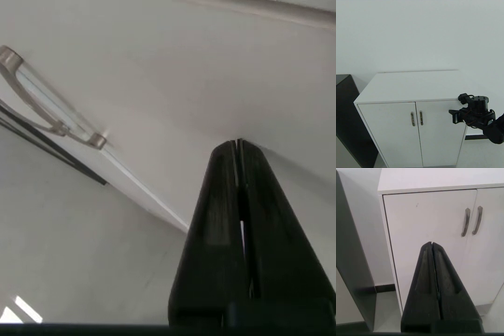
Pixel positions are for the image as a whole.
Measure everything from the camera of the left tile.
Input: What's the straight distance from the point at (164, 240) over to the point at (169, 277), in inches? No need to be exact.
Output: In the real scene, the point at (164, 240) and the point at (169, 277) are separated by 5 inches, point to point.
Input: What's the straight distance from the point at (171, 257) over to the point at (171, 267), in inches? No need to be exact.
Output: In the real scene, the point at (171, 257) and the point at (171, 267) are separated by 1 inch, point to point.
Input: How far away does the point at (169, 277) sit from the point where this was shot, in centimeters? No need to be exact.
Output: Along the camera's viewing axis, the point at (169, 277) is 94 centimeters out.
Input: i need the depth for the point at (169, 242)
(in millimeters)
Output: The point at (169, 242) lies at roughly 985 millimeters from the camera.
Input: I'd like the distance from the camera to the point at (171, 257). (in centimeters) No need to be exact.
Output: The point at (171, 257) has a depth from the camera of 96 centimeters.
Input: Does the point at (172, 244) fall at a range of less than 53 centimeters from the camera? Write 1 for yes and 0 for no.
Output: 0
